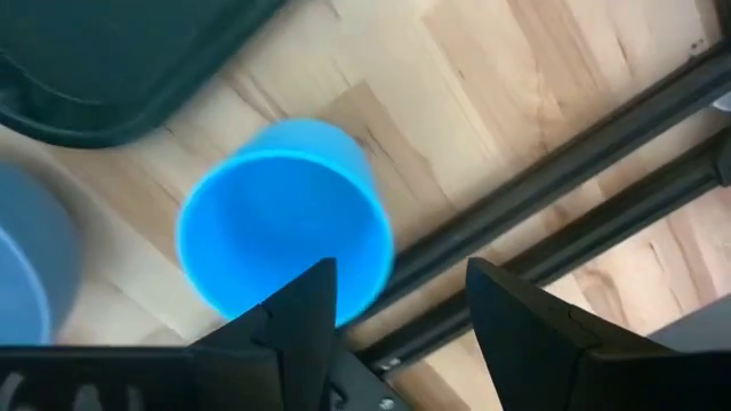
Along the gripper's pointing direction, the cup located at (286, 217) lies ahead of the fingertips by 125 mm.
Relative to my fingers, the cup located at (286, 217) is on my left.
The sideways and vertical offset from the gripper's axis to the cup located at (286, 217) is 63 mm left and 34 mm down.
